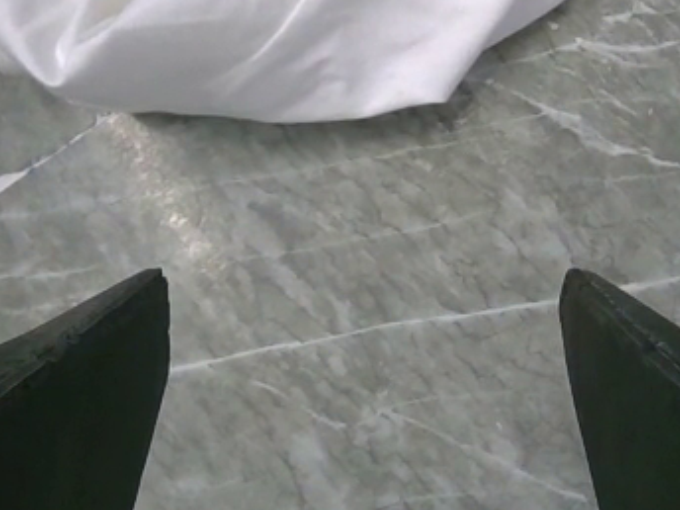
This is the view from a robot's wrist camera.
Find the depth of the surface at (497, 505).
335 mm
I'd like the distance from the camera to the surface at (208, 479).
356 mm
Distance from camera to the surface at (155, 36): does it exceed 180 mm?
yes
Along the viewing direction, how far away is the surface at (339, 74)?
298 mm
How far away does the surface at (238, 192) sit from the point where this was shot?
351 mm
Find the distance between the surface at (194, 40) and the camera.
273 mm
Check: the surface at (431, 297) nearer than 800 mm to camera?
yes
